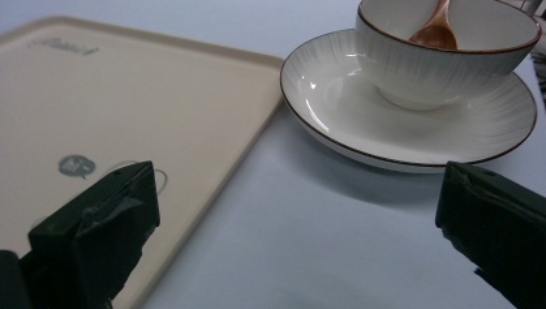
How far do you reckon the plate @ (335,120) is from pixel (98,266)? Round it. 19 centimetres
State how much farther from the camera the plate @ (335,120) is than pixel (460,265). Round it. 7 centimetres
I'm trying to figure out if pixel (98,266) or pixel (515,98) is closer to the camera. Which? pixel (98,266)
